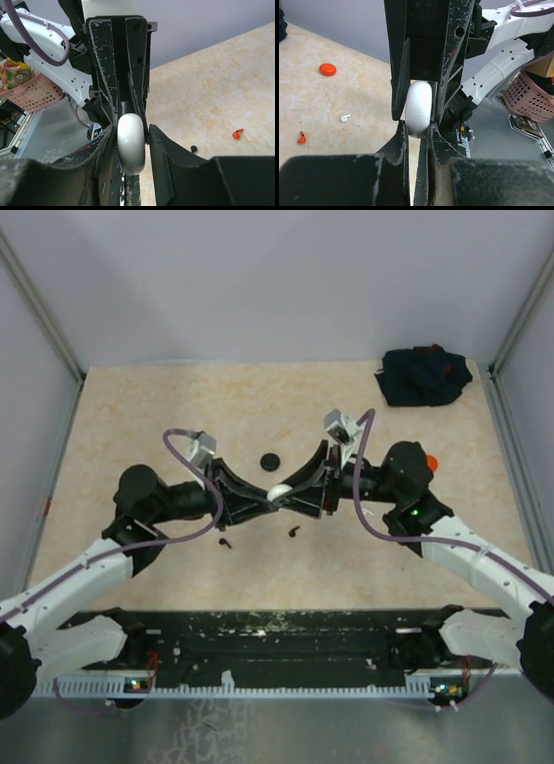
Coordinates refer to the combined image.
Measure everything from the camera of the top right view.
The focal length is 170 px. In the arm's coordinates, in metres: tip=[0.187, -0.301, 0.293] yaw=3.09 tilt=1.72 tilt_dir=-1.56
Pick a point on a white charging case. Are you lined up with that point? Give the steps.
White charging case: pixel (418, 107)
Spot straight below the gripper: (419, 124)
Error right in the image ≈ -0.011 m
Error up in the image ≈ -0.010 m (measured parallel to the ground, though from here the point appears above the landing spot)
Image right, in the arm's axes = (cos(yaw), sin(yaw)) = (cos(3.09), sin(3.09)) = (-0.999, 0.052)
Image up, in the arm's axes = (-sin(yaw), cos(yaw)) = (-0.052, -0.999)
Move = error right × image right + error up × image up = -0.011 × (-0.999, 0.052) + (-0.010) × (-0.052, -0.999) = (0.012, 0.009) m
Target = tip + move = (0.187, -0.301) + (0.012, 0.009) = (0.199, -0.292) m
Distance to move = √(0.012² + 0.009²) = 0.015 m
Lined up (within 0.02 m)? 0.015 < 0.02, so yes
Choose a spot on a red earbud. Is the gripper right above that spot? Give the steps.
Red earbud: pixel (302, 137)
Spot straight below the gripper: (419, 124)
Error right in the image ≈ -0.184 m
Error up in the image ≈ 0.119 m (measured parallel to the ground, though from here the point appears below the landing spot)
Image right, in the arm's axes = (cos(yaw), sin(yaw)) = (cos(3.09), sin(3.09)) = (-0.999, 0.052)
Image up, in the arm's axes = (-sin(yaw), cos(yaw)) = (-0.052, -0.999)
Move = error right × image right + error up × image up = -0.184 × (-0.999, 0.052) + 0.119 × (-0.052, -0.999) = (0.178, -0.128) m
Target = tip + move = (0.187, -0.301) + (0.178, -0.128) = (0.365, -0.429) m
Distance to move = √(0.178² + (-0.128)²) = 0.219 m
Lined up (within 0.02 m)? 0.219 ≥ 0.02, so no
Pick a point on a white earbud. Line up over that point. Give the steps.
White earbud: pixel (344, 118)
Spot straight below the gripper: (419, 124)
Error right in the image ≈ -0.122 m
Error up in the image ≈ 0.203 m
Image right, in the arm's axes = (cos(yaw), sin(yaw)) = (cos(3.09), sin(3.09)) = (-0.999, 0.052)
Image up, in the arm's axes = (-sin(yaw), cos(yaw)) = (-0.052, -0.999)
Move = error right × image right + error up × image up = -0.122 × (-0.999, 0.052) + 0.203 × (-0.052, -0.999) = (0.111, -0.209) m
Target = tip + move = (0.187, -0.301) + (0.111, -0.209) = (0.298, -0.510) m
Distance to move = √(0.111² + (-0.209)²) = 0.237 m
Lined up before the move (within 0.02 m)? 0.237 ≥ 0.02, so no
